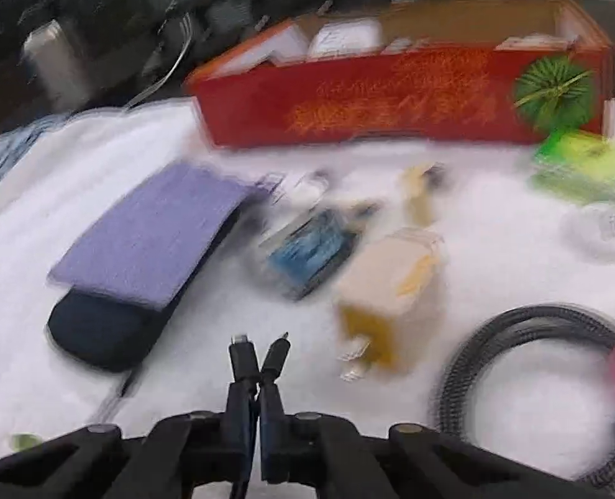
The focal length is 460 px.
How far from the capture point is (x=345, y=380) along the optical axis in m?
0.19

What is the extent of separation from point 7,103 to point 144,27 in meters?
1.39

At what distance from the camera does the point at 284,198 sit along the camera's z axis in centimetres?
30.9

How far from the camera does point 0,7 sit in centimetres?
298.8

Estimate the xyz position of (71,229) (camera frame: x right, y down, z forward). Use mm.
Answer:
(-206, -20, 368)

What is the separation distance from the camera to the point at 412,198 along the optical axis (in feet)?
0.81

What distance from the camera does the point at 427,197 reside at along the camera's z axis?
24.7 centimetres

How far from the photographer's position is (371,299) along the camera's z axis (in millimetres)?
169

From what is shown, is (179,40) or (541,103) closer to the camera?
(541,103)

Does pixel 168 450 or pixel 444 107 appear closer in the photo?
pixel 168 450

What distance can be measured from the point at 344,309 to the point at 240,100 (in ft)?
0.77

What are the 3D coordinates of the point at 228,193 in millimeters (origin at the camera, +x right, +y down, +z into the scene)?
(-46, -33, 271)

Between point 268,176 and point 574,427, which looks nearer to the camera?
point 574,427

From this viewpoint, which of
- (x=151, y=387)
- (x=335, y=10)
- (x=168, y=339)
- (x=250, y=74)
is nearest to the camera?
(x=151, y=387)

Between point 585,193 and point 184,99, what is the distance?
544mm

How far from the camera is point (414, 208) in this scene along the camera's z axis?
0.818 ft

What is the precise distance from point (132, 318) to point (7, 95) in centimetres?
192.6

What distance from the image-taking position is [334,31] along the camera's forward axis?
0.40 m

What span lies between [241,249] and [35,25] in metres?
0.89

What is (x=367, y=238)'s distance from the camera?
0.841ft

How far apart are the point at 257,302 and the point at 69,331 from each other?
0.339 feet

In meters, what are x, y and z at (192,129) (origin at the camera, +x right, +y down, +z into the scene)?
(-0.117, -0.126, 0.459)

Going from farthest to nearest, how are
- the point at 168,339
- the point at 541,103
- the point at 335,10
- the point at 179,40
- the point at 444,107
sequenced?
the point at 179,40, the point at 335,10, the point at 444,107, the point at 541,103, the point at 168,339
